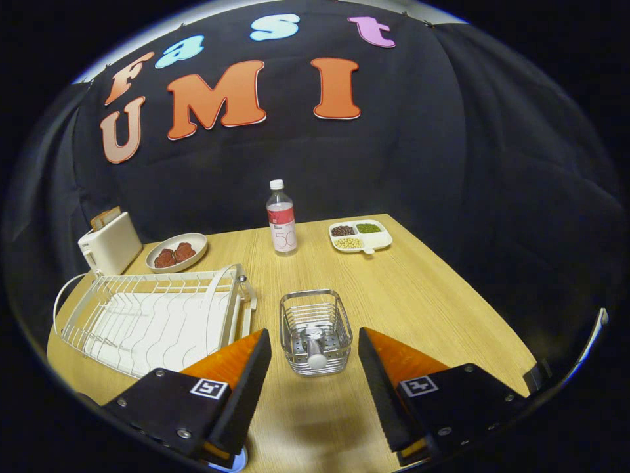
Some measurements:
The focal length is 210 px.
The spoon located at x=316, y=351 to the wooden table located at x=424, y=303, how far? Roughly 22.1 centimeters.
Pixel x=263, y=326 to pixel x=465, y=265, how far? Roughly 82.3 centimeters.
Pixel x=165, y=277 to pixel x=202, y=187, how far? Roughly 42.5 centimeters.
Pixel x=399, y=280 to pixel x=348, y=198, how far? Roughly 42.8 centimeters.
